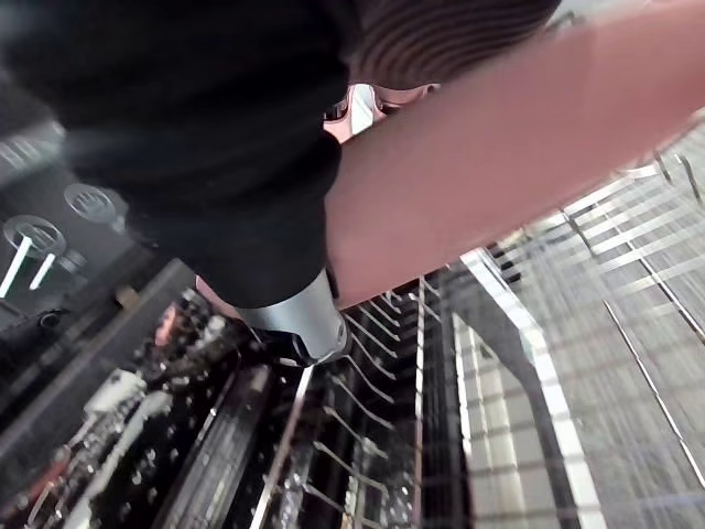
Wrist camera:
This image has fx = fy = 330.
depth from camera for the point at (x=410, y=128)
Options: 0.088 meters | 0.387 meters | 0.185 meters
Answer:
0.088 meters
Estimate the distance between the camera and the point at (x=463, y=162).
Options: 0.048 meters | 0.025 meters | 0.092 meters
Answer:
0.092 meters
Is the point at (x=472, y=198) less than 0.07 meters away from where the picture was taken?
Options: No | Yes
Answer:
No
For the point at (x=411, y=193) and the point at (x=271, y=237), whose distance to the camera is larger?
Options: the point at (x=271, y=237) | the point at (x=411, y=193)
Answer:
the point at (x=411, y=193)
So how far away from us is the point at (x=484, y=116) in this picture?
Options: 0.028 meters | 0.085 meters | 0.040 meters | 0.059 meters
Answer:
0.085 meters
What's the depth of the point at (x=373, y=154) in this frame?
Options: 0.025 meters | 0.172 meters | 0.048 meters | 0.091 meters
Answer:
0.091 meters
